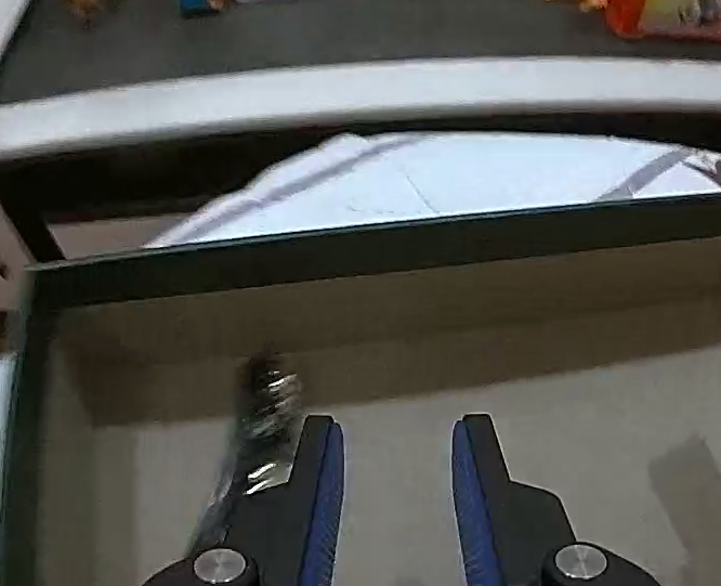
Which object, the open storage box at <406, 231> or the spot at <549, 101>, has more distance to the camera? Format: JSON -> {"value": "spot at <549, 101>"}
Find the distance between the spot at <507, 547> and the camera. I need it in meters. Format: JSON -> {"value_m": 0.084}
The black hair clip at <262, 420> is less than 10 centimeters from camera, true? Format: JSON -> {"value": false}
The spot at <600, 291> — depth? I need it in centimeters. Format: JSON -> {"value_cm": 18.5}
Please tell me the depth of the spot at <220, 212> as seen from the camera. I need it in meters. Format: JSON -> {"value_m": 0.244}
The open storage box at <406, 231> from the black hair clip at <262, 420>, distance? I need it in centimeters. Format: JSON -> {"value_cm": 6.5}
